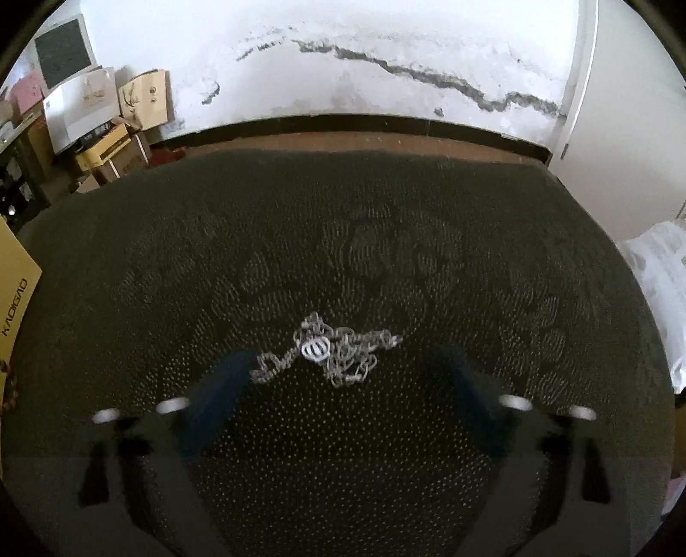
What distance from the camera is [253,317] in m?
0.124

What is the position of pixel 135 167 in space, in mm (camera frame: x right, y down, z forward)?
(-1124, -601, 1001)

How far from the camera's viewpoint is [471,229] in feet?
0.520

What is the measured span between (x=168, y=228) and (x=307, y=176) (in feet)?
0.383

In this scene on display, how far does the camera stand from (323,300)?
129 mm

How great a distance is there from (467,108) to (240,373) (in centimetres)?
149.9

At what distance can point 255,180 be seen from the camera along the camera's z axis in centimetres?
19.6

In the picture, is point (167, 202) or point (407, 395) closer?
point (407, 395)

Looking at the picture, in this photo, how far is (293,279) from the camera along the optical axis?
0.137 m

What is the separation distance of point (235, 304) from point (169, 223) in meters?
0.108

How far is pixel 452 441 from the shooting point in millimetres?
86

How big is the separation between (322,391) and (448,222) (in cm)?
13.0

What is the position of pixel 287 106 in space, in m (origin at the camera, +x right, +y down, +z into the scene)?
(-0.287, -0.893, 1.134)

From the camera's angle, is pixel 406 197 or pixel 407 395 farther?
pixel 406 197

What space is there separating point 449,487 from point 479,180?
0.728 ft

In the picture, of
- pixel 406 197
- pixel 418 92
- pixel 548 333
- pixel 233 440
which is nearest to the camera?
pixel 233 440

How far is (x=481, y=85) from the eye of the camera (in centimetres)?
93.2

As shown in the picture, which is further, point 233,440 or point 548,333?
point 548,333

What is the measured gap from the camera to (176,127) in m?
1.163

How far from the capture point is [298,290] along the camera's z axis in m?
0.133

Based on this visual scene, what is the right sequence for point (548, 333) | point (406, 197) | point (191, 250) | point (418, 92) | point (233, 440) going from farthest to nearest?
1. point (418, 92)
2. point (406, 197)
3. point (191, 250)
4. point (548, 333)
5. point (233, 440)

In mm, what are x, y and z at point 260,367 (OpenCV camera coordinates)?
(-37, 39, 108)

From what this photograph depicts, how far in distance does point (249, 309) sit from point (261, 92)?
4.596 ft
